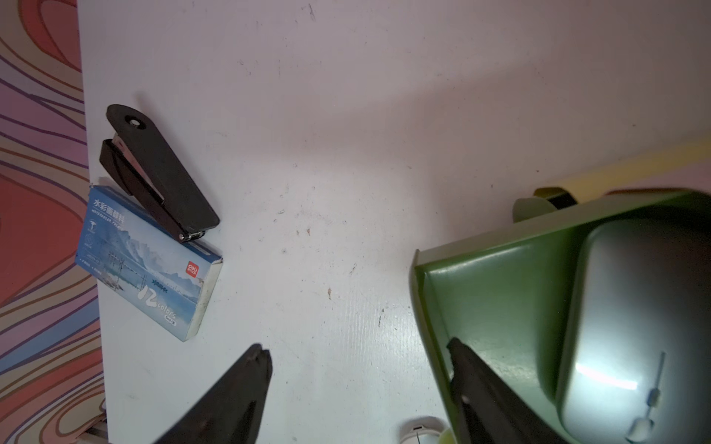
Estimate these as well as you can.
Seen from the camera, of point x=464, y=142 and the black stapler near x=157, y=173 the further one is the black stapler near x=157, y=173.
Seen from the camera, of point x=272, y=36 and point x=248, y=356 the further one is point x=272, y=36.
Seen from the camera, of the blue paint box near x=149, y=261 and point x=75, y=294 the further one is point x=75, y=294.
